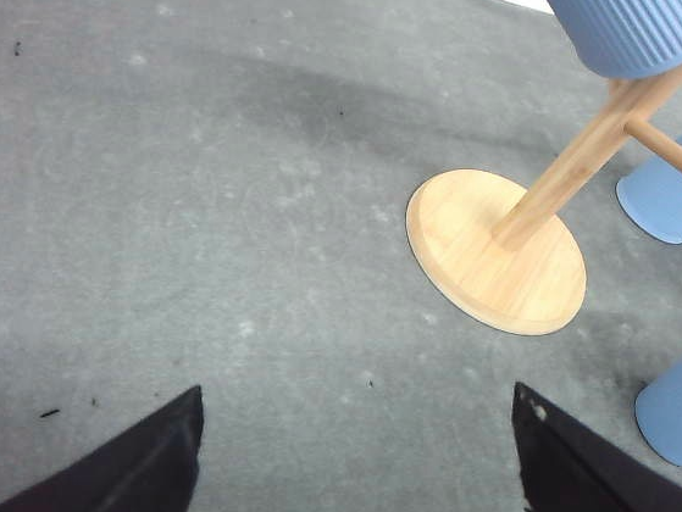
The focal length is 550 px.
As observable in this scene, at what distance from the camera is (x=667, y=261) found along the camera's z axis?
0.504 metres

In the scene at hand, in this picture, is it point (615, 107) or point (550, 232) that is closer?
point (615, 107)

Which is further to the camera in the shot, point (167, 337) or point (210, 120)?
point (210, 120)

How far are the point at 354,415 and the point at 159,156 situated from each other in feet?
0.701

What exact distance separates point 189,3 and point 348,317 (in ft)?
1.065

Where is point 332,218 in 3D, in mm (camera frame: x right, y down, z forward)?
(-6, -27, 398)

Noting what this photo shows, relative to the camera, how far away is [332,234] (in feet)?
1.274

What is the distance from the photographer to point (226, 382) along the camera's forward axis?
299 mm

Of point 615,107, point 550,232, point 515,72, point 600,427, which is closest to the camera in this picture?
point 615,107

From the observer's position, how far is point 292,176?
16.15 inches

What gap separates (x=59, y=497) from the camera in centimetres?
8.2

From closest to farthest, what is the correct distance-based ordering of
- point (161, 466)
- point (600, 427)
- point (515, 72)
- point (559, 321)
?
point (161, 466)
point (600, 427)
point (559, 321)
point (515, 72)

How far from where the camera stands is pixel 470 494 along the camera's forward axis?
1.000 ft

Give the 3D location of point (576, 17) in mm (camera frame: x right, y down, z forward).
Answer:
(117, -119, 276)

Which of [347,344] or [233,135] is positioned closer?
[347,344]

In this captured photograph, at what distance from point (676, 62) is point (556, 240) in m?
0.196

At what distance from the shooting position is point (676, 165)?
0.948 feet

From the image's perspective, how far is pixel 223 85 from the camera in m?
0.445

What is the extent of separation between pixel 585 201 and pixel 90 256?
42.5cm

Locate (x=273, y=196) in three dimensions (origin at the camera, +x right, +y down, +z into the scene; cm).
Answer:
(-4.7, -4.1, 39.1)

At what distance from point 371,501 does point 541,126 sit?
0.436 m

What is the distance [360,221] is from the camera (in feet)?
1.328

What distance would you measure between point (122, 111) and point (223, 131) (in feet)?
0.224
